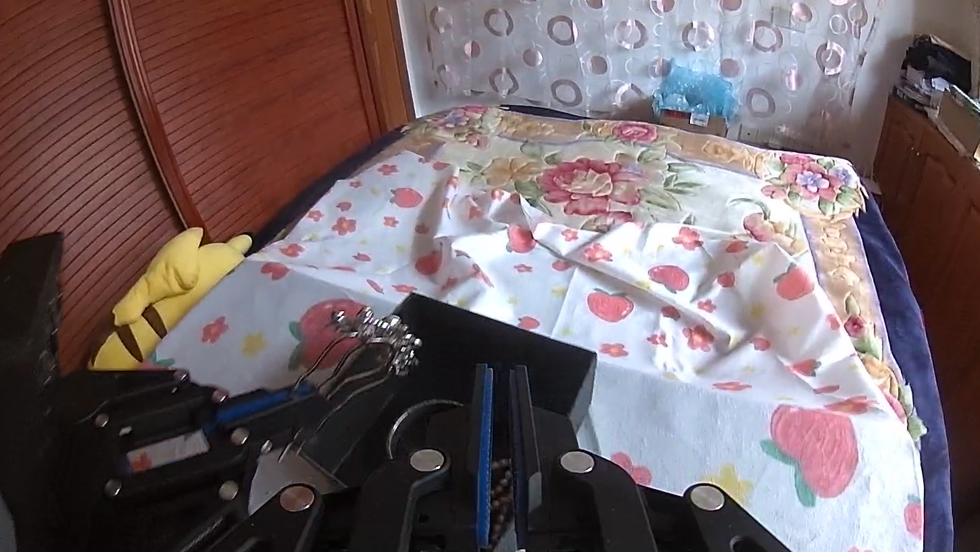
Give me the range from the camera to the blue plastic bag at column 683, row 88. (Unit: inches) 63 inches.
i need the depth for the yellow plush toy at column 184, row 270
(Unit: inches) 20 inches.
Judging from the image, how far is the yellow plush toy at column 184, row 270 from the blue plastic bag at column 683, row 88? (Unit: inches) 75 inches.
